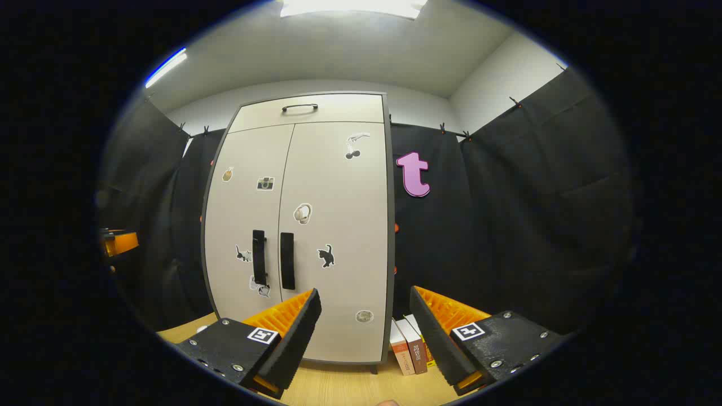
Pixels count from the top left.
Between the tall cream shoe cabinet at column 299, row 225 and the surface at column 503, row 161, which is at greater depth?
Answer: The surface at column 503, row 161 is the farther one.
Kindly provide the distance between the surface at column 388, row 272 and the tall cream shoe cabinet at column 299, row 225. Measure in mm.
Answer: I get 243 millimeters.
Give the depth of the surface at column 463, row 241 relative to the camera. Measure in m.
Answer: It's about 0.824 meters away.
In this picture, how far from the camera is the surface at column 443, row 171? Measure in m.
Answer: Somewhere near 0.920 meters.
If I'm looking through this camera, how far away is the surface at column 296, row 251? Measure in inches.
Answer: Roughly 15.5 inches.
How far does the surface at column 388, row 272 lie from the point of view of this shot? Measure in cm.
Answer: 38.7 centimeters.
